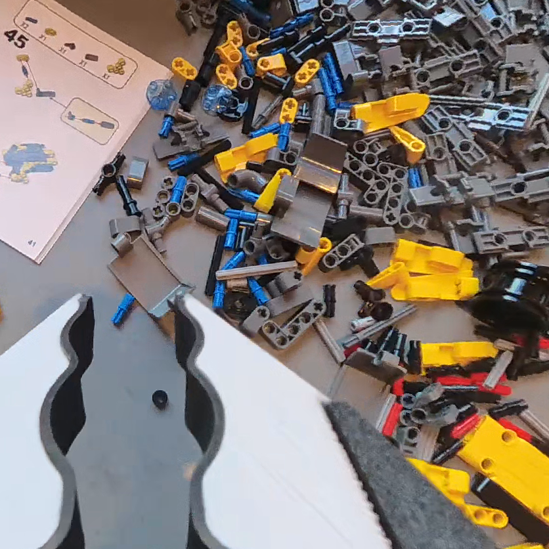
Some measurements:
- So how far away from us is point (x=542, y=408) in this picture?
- 28.4 cm
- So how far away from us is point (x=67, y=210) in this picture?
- 26.1 cm
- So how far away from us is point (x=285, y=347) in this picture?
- 25.9 cm
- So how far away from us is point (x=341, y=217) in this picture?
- 28.6 cm
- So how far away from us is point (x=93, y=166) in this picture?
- 27.0 cm
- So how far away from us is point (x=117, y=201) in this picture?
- 26.9 cm
